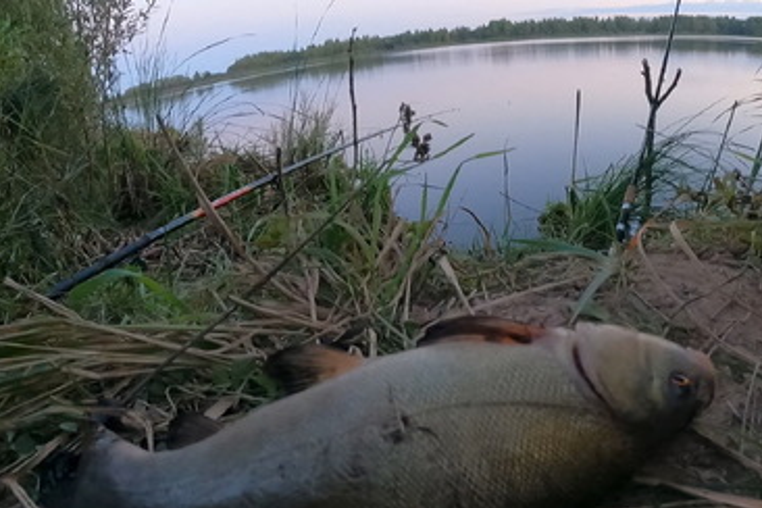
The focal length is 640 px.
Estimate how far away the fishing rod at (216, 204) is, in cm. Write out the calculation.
Endpoints: (49, 296), (377, 131)
Real size ≈ 35.8 cm
Apparent size = √((377 - 49)² + (296 - 131)²) = 367 px
Depth = focal length × real size / apparent size = 640 × 35.8 / 367 = 62.4 cm
